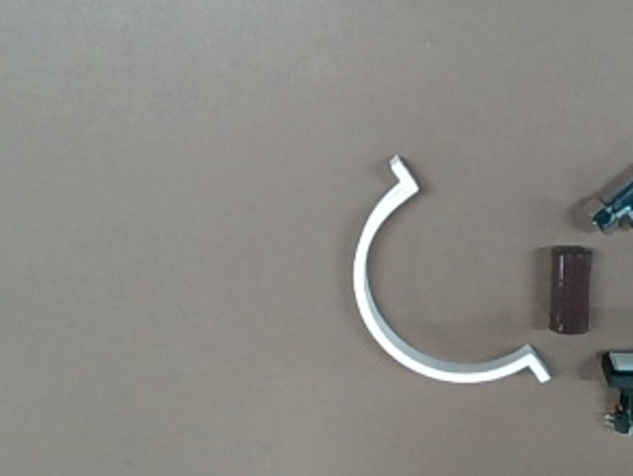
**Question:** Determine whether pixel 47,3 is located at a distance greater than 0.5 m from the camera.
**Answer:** Yes.

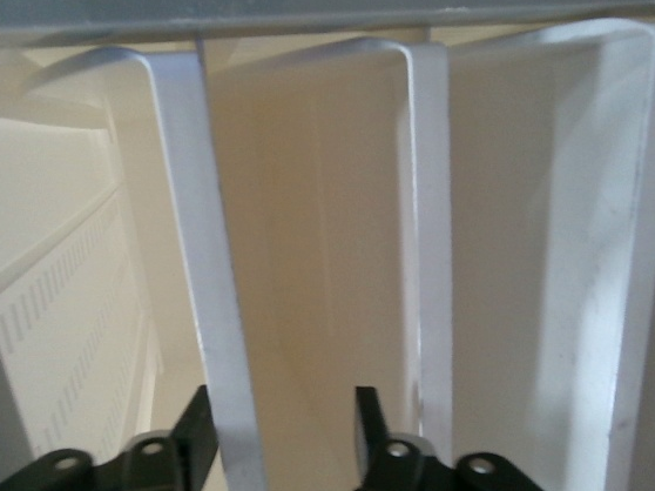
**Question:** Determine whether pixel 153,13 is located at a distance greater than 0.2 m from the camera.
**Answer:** No.

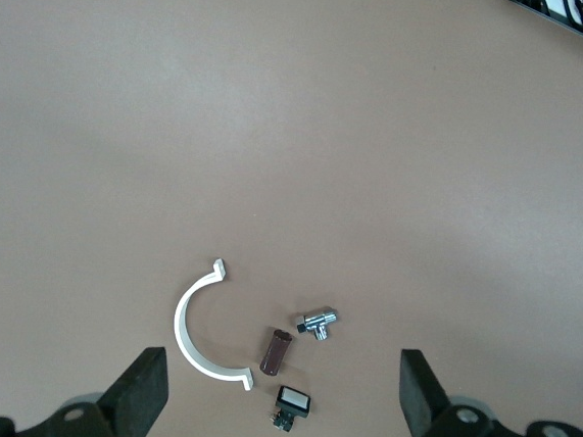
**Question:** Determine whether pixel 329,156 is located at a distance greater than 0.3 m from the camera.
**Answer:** Yes.

